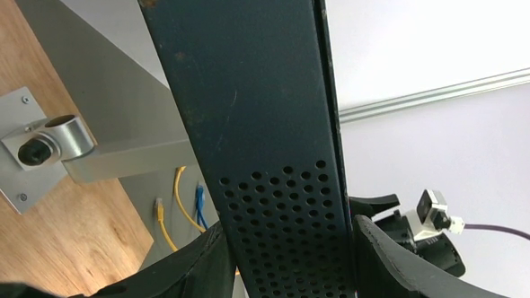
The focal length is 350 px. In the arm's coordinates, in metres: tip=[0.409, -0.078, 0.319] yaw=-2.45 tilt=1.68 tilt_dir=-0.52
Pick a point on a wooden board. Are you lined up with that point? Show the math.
Wooden board: at (83, 240)
Spot straight below the gripper: left of the picture
Error right in the picture: about 0.085 m
Error up in the picture: about 0.196 m
Picture right, in the arm's axes = (cos(yaw), sin(yaw)) = (cos(-2.45), sin(-2.45)) = (-0.770, -0.638)
Picture up, in the arm's axes = (-sin(yaw), cos(yaw)) = (0.638, -0.770)
Move = error right * picture right + error up * picture up = 0.085 * (-0.770, -0.638) + 0.196 * (0.638, -0.770) = (0.060, -0.205) m
Goal = tip + move = (0.409, -0.078) + (0.060, -0.205) = (0.469, -0.283) m
Distance to move = sqrt(0.060^2 + (-0.205)^2) = 0.214 m
Lined up (within 0.02 m)? 0.214 >= 0.02, so no
